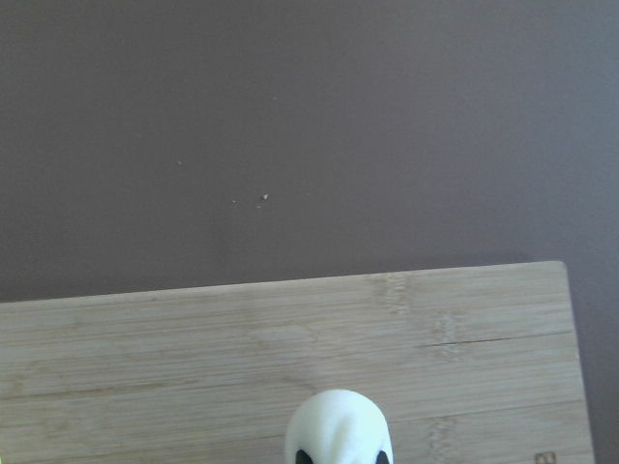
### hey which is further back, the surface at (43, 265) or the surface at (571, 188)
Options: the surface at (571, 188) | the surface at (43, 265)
the surface at (571, 188)

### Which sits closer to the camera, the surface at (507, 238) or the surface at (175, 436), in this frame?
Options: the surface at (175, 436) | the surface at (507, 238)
the surface at (175, 436)

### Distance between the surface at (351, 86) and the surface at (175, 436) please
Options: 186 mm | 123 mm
186 mm

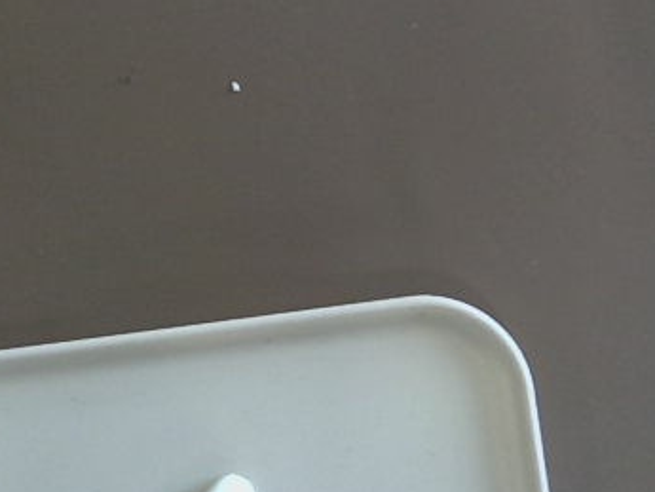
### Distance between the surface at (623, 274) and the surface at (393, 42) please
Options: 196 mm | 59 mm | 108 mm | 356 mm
108 mm

